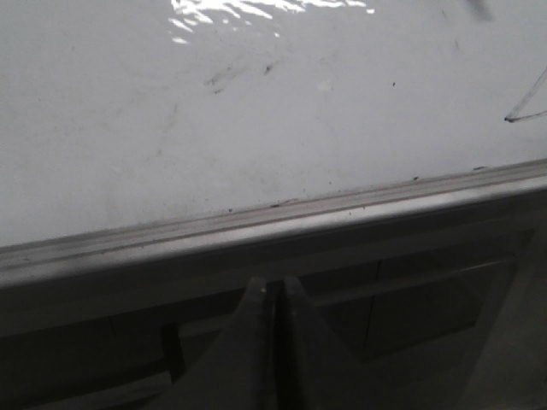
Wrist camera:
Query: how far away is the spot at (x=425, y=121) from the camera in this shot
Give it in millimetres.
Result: 233 millimetres
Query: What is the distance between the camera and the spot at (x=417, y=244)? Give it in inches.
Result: 9.2 inches
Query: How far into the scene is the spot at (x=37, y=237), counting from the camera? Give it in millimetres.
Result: 189 millimetres
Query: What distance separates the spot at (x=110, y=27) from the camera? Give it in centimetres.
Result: 20.6 centimetres
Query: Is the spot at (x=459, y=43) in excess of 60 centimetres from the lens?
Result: no
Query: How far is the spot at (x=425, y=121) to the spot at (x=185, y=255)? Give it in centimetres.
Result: 14.6 centimetres
